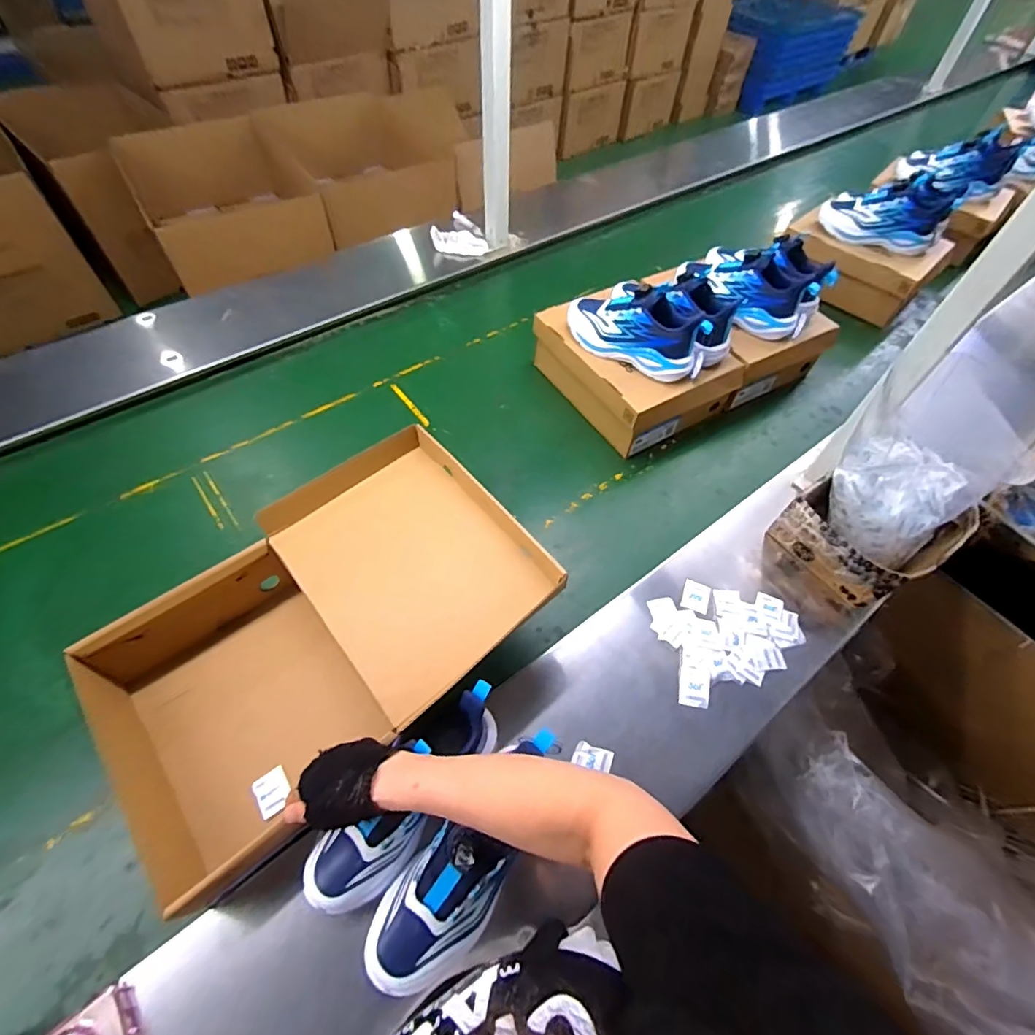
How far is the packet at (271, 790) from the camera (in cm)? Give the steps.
Opposite edges: (265, 773), (281, 812)
Real size across the line of sight: about 4.8 cm
Size in the image = sqrt((281 - 265)^2 + (812 - 773)^2) = 42 px
Focal length: about 500 px
Distance = focal length * real size / size in the image = 500 * 4.8 / 42 = 57.1 cm
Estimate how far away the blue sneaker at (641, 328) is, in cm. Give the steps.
Opposite edges: (568, 305), (701, 360)
Real size across the line of sight: about 23.7 cm
Size in the image = sqrt((701 - 568)^2 + (360 - 305)^2) = 144 px
Distance = focal length * real size / size in the image = 500 * 23.7 / 144 = 82.3 cm
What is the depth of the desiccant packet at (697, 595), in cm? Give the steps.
Opposite edges: (700, 583), (693, 612)
Real size across the line of sight: about 4.2 cm
Size in the image = sqrt((700 - 693)^2 + (612 - 583)^2) = 30 px
Distance = focal length * real size / size in the image = 500 * 4.2 / 30 = 70.0 cm
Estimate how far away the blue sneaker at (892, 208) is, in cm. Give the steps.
Opposite edges: (822, 203), (943, 229)
Real size across the line of sight: about 26.9 cm
Size in the image = sqrt((943 - 822)^2 + (229 - 203)^2) = 124 px
Distance = focal length * real size / size in the image = 500 * 26.9 / 124 = 108.5 cm
